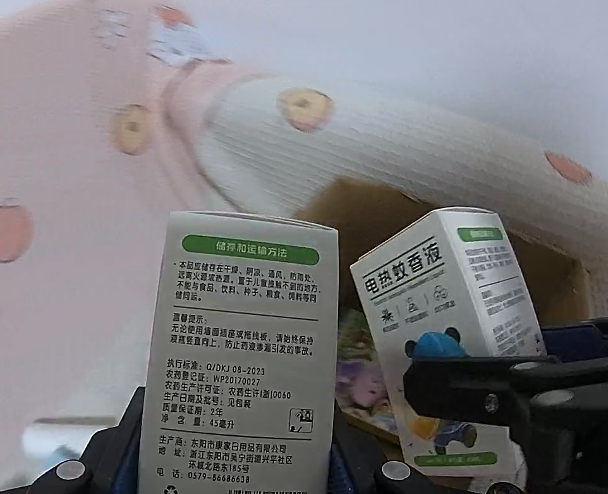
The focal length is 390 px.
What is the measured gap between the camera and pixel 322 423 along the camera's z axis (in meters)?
0.10

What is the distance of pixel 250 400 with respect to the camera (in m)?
0.10

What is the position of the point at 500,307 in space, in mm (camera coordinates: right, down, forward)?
(71, 19, 126)

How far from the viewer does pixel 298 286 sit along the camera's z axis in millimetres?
109

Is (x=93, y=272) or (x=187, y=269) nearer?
(x=187, y=269)

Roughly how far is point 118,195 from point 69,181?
6.2cm

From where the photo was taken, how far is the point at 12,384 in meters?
0.32

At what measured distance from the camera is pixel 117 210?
41.0cm

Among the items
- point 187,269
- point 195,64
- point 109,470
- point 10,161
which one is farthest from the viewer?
point 195,64

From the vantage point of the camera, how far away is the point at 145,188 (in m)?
0.43

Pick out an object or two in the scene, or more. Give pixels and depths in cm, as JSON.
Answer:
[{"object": "glossy white carton", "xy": [239, 375], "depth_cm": 9.7}]

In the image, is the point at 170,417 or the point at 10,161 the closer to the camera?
the point at 170,417

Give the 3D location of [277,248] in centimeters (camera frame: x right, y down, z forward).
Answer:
(-0.7, 0.1, 11.1)

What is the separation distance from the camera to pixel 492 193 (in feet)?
1.16

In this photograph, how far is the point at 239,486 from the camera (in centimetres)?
8.6

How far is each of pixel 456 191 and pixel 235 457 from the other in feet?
1.13

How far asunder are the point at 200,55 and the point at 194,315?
1.564 feet

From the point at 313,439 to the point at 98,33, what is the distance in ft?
1.58
